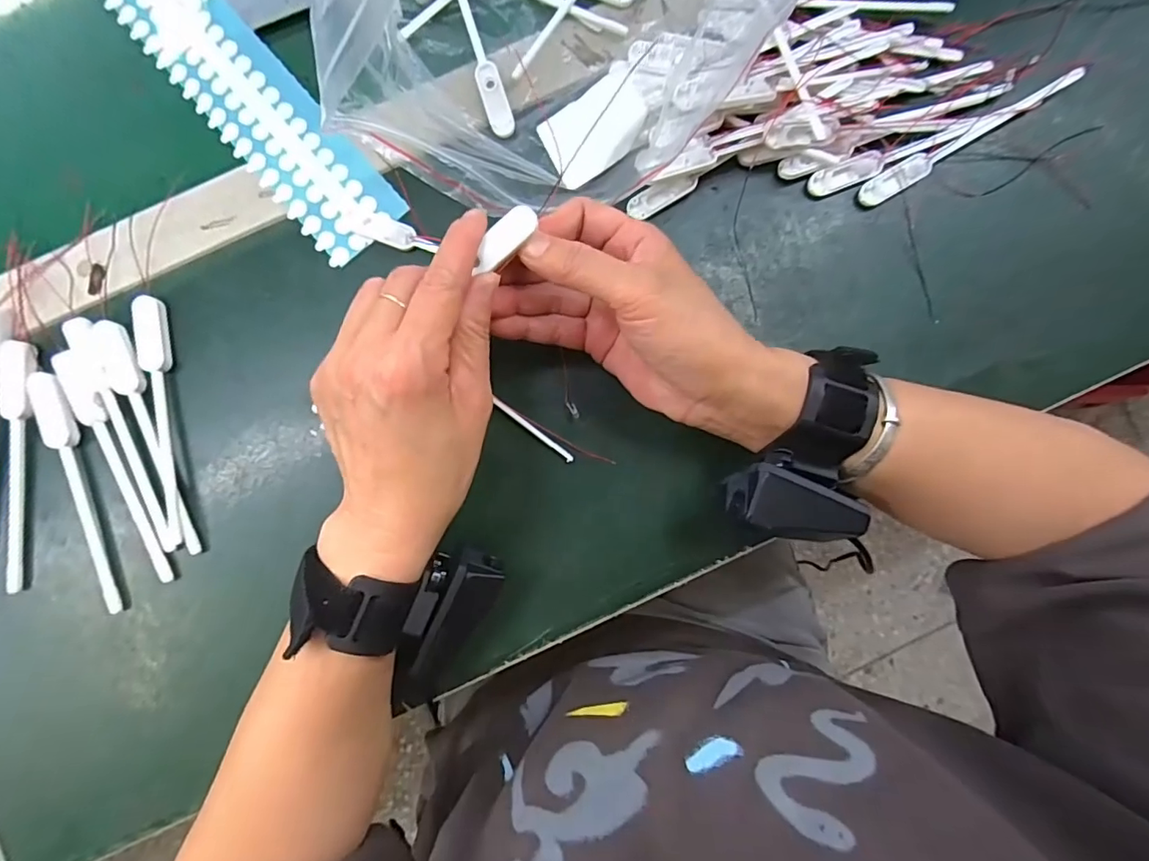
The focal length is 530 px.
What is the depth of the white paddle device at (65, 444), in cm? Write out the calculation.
Edges: (33, 374), (123, 608)
Physical size ≈ 14.7 cm
Apparent size = √((123 - 33)² + (608 - 374)²) = 251 px
Distance = focal length × physical size / apparent size = 530 × 14.7 / 251 = 31.0 cm
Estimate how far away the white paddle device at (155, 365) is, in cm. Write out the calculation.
Edges: (147, 295), (177, 545)
Physical size ≈ 14.7 cm
Apparent size = √((177 - 147)² + (545 - 295)²) = 252 px
Distance = focal length × physical size / apparent size = 530 × 14.7 / 252 = 30.9 cm
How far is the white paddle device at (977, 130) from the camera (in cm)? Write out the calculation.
Edges: (858, 202), (1084, 67)
Physical size ≈ 15.8 cm
Apparent size = √((1084 - 858)² + (202 - 67)²) = 263 px
Distance = focal length × physical size / apparent size = 530 × 15.8 / 263 = 31.8 cm
